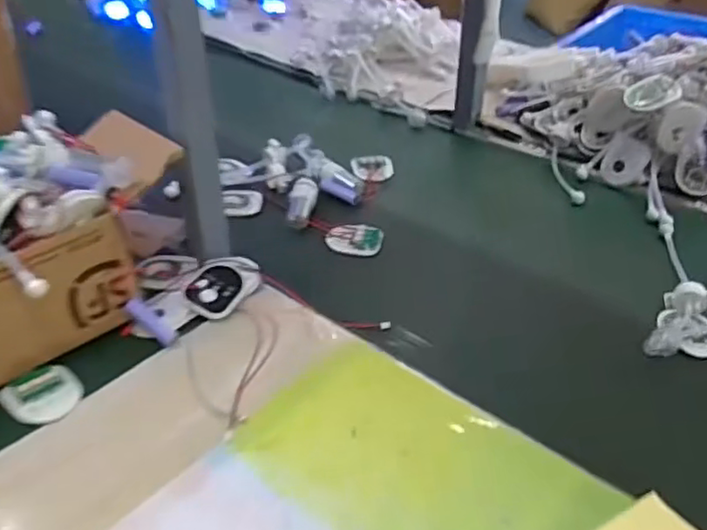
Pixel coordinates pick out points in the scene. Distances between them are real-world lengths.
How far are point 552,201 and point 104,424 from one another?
1.834ft

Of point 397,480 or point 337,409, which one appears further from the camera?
point 337,409

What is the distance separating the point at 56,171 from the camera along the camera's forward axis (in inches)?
20.79

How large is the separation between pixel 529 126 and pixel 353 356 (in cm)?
48.5

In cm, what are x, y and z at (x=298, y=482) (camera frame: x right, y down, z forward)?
(-3.7, 14.8, 44.8)

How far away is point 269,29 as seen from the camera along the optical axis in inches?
50.84

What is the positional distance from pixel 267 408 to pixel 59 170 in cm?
24.9

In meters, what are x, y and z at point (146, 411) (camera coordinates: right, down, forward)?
(-0.152, 0.108, 0.487)

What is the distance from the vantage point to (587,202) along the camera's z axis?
2.544ft

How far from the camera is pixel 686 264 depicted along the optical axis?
0.67m

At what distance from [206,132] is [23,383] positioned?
0.818ft

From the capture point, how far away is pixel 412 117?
3.122 ft

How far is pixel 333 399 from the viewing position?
51.4 cm

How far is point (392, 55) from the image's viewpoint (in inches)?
45.55

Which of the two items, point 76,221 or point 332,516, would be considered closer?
point 332,516

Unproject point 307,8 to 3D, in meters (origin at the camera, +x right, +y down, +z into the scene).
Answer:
(-0.092, -0.512, 1.345)

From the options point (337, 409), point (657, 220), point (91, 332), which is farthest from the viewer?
point (657, 220)

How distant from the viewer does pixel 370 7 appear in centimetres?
113.6

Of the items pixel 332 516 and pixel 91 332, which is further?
pixel 91 332

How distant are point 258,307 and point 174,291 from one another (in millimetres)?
76

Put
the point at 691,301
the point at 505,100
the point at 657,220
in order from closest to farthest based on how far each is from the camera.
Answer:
1. the point at 691,301
2. the point at 657,220
3. the point at 505,100

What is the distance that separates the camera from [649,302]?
689 mm

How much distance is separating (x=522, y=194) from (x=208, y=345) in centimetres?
46.5
